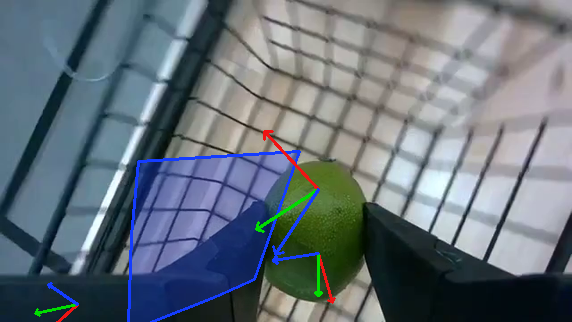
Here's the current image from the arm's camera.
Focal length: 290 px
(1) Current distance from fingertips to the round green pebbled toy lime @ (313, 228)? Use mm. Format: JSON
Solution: {"value_mm": 14}
